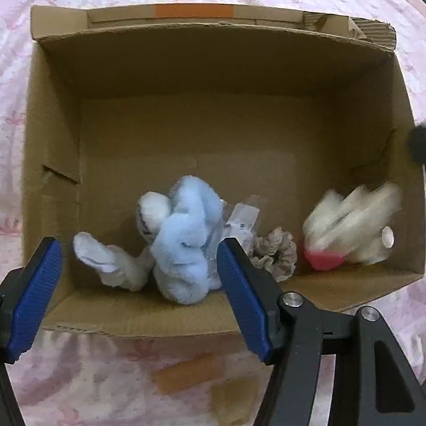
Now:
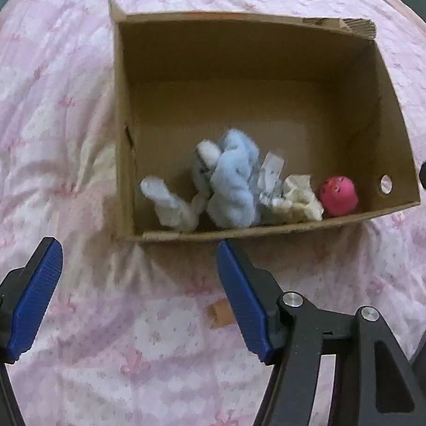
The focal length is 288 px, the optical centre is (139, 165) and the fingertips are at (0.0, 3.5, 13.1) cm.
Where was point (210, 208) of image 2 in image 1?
[155, 273]
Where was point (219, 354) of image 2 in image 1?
[159, 420]
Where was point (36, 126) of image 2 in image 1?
out of view
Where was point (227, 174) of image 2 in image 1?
[169, 249]
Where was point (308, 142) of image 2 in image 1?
[297, 176]
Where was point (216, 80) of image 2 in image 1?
[185, 94]
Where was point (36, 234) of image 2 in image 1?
out of view
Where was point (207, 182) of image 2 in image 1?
[149, 248]
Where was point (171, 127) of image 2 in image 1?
[125, 159]
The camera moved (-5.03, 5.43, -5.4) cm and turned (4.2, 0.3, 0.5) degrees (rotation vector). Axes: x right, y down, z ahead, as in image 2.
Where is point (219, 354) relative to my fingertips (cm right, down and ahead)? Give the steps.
Same point in image 1: (159, 420)
Lens distortion: too large to triangulate
Depth ≈ 20.0 cm
Right of the camera ≈ 6.8 cm
Down from the camera ≈ 16.1 cm
From the fingertips = (right, down, depth) - fingertips = (6.8, 16.1, 20.0) - (0.0, 3.5, 13.1) = (6.8, 12.6, 6.9) cm
Would the fingertips close on that exact spot? no
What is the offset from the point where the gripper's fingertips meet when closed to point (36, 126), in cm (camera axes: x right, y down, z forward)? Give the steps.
Same point in image 1: out of view, so can't triangulate
Depth ≈ 34.5 cm
Right of the camera ≈ -13.0 cm
Down from the camera ≈ -4.9 cm
From the fingertips = (right, down, depth) - fingertips = (-13.0, -4.9, 34.5) - (0.0, 3.5, 13.1) = (-13.0, -8.4, 21.4) cm
Would the fingertips close on that exact spot? no
